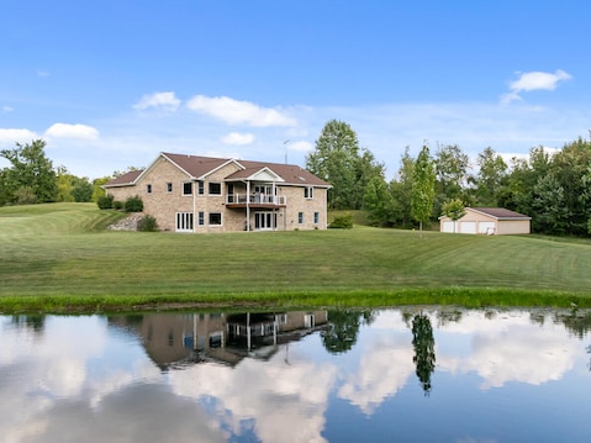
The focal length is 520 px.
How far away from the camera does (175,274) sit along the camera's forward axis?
2305 cm

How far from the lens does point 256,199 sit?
45.9 m

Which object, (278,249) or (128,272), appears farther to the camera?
(278,249)

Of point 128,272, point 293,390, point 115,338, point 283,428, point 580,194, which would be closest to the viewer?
point 283,428

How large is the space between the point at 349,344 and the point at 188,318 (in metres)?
5.63

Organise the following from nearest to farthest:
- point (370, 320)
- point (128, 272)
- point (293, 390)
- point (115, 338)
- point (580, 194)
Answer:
1. point (293, 390)
2. point (115, 338)
3. point (370, 320)
4. point (128, 272)
5. point (580, 194)

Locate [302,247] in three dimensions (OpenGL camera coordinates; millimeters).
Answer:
(437, -1541, -31034)

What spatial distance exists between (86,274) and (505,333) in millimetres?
17000

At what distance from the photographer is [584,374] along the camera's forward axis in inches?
476

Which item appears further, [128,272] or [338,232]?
[338,232]

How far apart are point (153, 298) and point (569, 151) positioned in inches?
2604

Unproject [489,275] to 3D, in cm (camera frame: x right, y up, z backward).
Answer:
(914, -256, -2466)

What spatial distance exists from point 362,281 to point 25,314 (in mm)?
13235

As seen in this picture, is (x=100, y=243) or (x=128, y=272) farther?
(x=100, y=243)

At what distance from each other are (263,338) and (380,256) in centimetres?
1557

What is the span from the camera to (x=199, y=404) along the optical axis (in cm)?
984

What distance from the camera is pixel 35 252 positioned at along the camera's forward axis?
2659cm

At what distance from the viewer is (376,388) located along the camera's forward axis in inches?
432

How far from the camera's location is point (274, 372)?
11.9m

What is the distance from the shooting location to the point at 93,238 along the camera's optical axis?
33079 millimetres

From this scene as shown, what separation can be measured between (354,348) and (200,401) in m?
5.34

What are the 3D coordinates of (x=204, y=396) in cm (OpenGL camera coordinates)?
(-179, -343, -1020)

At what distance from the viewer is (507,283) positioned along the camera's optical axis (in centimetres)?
2301
